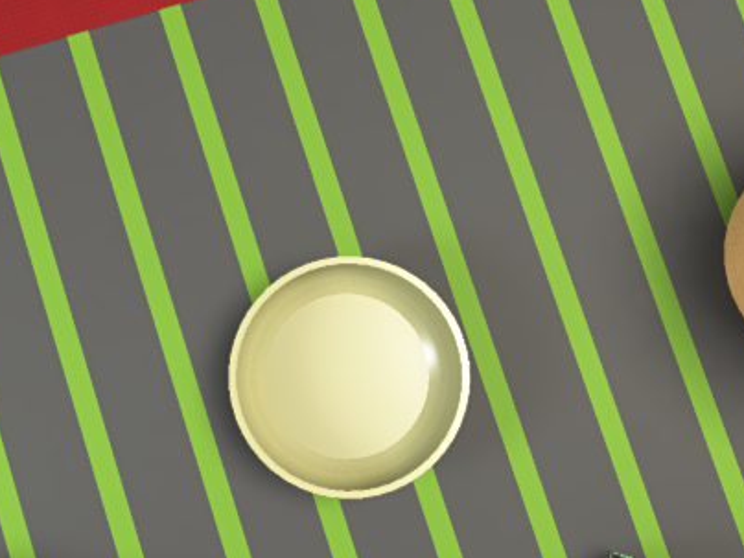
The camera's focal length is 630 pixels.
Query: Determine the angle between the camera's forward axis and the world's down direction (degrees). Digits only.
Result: 10
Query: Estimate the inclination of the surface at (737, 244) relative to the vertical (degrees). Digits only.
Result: 5
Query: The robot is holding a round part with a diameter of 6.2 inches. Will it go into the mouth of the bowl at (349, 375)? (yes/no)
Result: No
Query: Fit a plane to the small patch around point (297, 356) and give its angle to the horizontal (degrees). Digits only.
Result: 0
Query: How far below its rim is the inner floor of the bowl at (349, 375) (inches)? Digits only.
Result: 0.8
